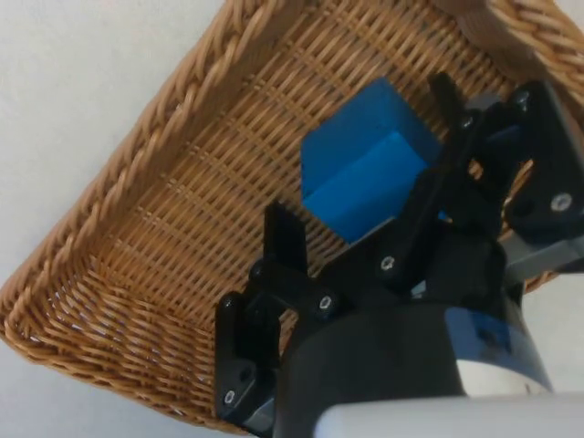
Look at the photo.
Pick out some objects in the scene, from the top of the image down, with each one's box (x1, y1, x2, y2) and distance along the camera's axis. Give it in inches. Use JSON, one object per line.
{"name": "brown wicker basket", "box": [0, 0, 584, 428], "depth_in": 13.6}
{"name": "blue cube", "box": [301, 78, 441, 243], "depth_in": 8.7}

